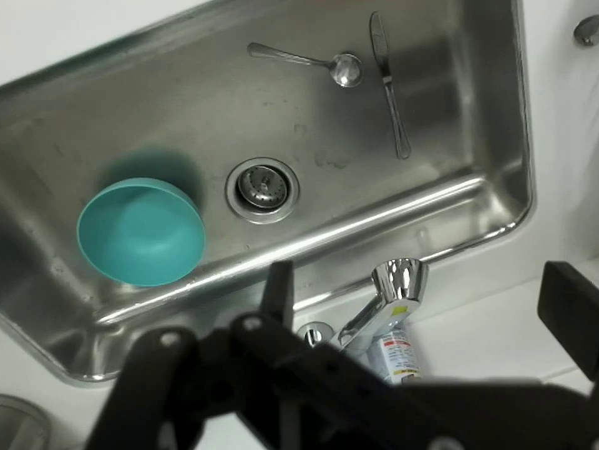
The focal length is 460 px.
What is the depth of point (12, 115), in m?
0.591
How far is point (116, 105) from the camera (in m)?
0.608
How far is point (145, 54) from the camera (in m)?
0.579
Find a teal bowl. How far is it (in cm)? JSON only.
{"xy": [141, 230], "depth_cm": 70.5}
